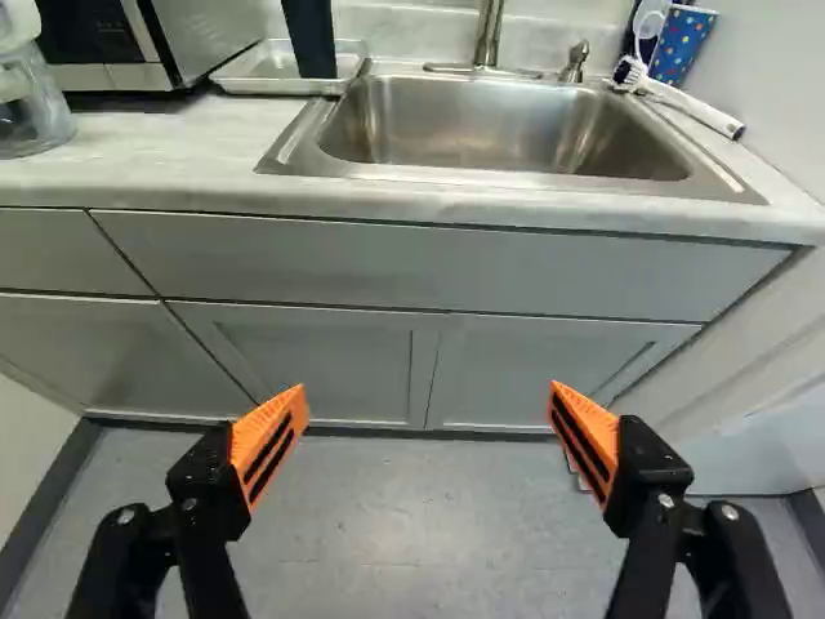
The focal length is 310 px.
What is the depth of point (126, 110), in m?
0.457
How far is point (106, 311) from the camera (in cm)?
51.0
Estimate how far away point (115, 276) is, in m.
0.449
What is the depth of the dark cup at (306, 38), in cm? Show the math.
Real size ≈ 7.3 cm
Edges: (291, 40), (333, 36)
Size in the image = sqrt((333 - 291)^2 + (40 - 36)^2) = 42 px
Depth = focal length * real size / size in the image = 310 * 7.3 / 42 = 53.9 cm
